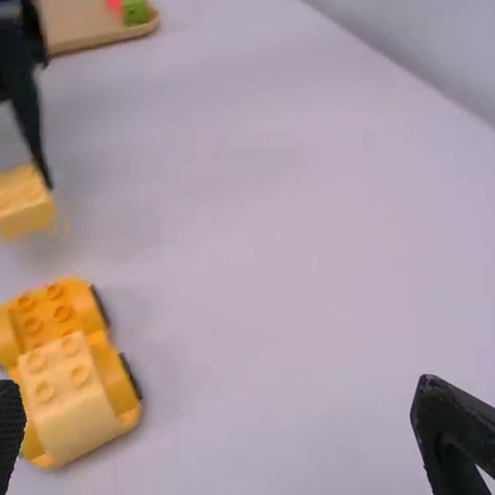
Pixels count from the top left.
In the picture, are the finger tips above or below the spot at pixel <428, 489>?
In the picture, the finger tips are above the spot at pixel <428, 489>.
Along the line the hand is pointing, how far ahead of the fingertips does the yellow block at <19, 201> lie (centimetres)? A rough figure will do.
Counting only the direction the gripper points, the yellow block at <19, 201> is ahead of the jaw tips by 13cm.
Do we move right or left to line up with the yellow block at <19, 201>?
Measured against the claw, the yellow block at <19, 201> lies left.
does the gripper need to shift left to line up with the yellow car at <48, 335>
Yes.
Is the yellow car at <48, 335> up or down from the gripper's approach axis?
In the gripper frame, pointing straight at the yellow car at <48, 335> requires the gripper to move down.
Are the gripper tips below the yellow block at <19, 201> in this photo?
Yes.
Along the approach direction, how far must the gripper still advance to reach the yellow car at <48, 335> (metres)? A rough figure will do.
The along-axis distance from the fingertips to the yellow car at <48, 335> works out to 0.10m.
